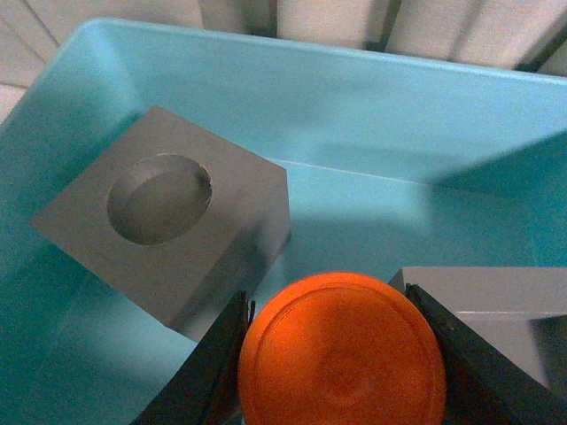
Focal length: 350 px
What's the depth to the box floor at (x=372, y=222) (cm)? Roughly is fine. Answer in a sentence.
The box floor at (x=372, y=222) lies at roughly 26 cm from the camera.

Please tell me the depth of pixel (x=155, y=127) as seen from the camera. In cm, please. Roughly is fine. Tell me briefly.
The camera sees pixel (x=155, y=127) at a depth of 20 cm.

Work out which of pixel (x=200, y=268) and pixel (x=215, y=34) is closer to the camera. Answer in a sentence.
Comparing pixel (x=200, y=268) with pixel (x=215, y=34), the nearer to the camera is pixel (x=200, y=268).

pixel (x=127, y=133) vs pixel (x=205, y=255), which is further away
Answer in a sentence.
In this photo, of pixel (x=127, y=133) and pixel (x=205, y=255), the more distant one is pixel (x=127, y=133).

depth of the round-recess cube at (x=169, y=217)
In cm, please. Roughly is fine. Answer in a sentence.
The camera is separated from the round-recess cube at (x=169, y=217) by 18 cm.

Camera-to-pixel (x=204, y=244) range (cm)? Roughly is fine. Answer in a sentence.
By my estimate, pixel (x=204, y=244) is 16 cm from the camera.

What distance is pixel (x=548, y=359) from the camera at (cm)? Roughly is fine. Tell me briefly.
The distance between the lens and pixel (x=548, y=359) is 14 cm.

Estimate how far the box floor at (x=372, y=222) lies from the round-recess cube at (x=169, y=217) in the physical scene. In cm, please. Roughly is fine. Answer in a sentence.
The straight-line distance between the round-recess cube at (x=169, y=217) and the box floor at (x=372, y=222) is 15 cm.

